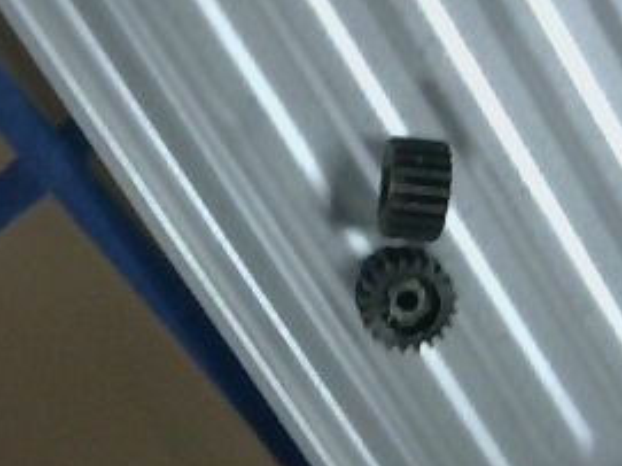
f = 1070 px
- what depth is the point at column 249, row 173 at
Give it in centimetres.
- About 23.5 cm
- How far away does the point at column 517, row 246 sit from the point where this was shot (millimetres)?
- About 242 mm
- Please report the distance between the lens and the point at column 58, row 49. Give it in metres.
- About 0.222 m
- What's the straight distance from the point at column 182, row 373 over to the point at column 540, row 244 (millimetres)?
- About 87 mm
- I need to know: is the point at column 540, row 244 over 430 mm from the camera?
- No
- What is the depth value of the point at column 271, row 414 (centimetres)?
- About 25.0 cm
